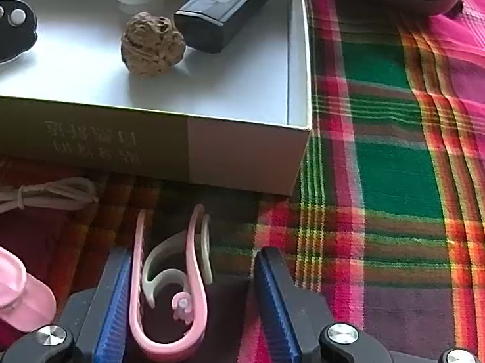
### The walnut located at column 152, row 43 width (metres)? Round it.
It measures about 0.03 m.

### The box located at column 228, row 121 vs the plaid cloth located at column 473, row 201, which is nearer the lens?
The box is nearer the lens.

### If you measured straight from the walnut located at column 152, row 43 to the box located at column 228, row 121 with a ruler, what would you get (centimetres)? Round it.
Estimated: 7 cm.

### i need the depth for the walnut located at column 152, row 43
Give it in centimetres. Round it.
The walnut located at column 152, row 43 sits about 17 cm away.

